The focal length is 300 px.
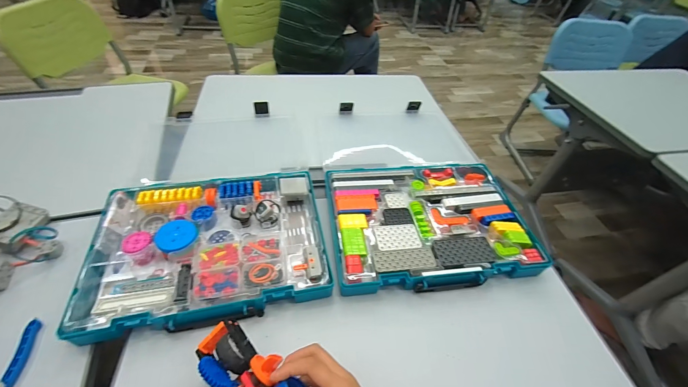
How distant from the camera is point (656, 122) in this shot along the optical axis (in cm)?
110.2

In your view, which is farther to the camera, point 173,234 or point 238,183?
point 238,183

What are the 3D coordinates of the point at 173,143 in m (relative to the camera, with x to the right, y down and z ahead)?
(-0.398, -0.116, 0.698)

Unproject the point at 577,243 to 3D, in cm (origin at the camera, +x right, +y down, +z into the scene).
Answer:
(103.9, 22.4, 133.1)

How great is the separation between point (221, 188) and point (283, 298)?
251mm

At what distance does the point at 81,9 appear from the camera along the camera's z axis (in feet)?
4.186

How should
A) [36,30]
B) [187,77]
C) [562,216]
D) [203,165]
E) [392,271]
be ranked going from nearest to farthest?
[392,271] → [203,165] → [36,30] → [562,216] → [187,77]

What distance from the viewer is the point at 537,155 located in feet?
5.464

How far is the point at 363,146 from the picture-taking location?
2.582ft

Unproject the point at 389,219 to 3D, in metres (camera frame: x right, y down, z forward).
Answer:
(0.082, 0.047, 0.546)

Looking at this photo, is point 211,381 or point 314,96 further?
point 314,96

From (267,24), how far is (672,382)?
220.1cm

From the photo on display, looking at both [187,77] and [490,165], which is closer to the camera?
[490,165]

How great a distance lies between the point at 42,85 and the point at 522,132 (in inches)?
97.24

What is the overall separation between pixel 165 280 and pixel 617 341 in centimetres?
142.0

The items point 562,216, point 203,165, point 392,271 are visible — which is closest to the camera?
point 392,271

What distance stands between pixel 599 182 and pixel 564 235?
327mm

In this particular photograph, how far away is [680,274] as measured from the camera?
820 mm

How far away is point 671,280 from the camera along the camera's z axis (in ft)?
2.768

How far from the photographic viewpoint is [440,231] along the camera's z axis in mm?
538

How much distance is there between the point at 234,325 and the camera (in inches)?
14.99

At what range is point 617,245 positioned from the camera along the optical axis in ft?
4.649

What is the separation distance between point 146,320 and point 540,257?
610 mm
